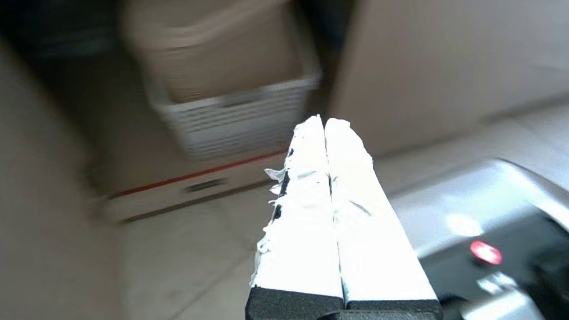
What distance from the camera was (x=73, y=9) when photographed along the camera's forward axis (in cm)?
87.0

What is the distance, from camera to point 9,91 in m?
0.42

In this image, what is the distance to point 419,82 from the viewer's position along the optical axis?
1.914 feet

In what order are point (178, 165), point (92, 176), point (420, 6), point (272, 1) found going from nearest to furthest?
point (420, 6)
point (272, 1)
point (92, 176)
point (178, 165)

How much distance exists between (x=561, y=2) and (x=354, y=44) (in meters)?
0.34

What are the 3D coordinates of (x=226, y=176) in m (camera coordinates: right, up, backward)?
(-0.110, -0.030, -0.694)

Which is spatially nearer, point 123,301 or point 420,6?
point 420,6

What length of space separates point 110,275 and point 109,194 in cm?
14.4

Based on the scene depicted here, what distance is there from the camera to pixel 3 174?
14.58 inches

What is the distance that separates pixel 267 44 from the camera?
0.57 meters

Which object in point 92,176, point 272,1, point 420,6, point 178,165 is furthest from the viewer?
point 178,165

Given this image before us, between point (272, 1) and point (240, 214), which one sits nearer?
point (272, 1)

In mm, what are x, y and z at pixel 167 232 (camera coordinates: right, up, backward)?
(-237, -146, -745)

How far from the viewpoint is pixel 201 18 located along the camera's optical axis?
18.92 inches

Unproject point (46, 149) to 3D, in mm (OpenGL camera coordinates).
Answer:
(-308, 14, -475)

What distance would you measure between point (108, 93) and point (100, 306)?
1.487 ft

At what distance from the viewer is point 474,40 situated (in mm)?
530

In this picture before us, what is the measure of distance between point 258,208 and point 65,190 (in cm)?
37.3

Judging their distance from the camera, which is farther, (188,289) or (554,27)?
(188,289)

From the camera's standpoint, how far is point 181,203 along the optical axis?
75.8 centimetres

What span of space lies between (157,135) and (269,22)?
13.73 inches

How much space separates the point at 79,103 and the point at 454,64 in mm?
739

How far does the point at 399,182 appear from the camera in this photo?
0.82 meters
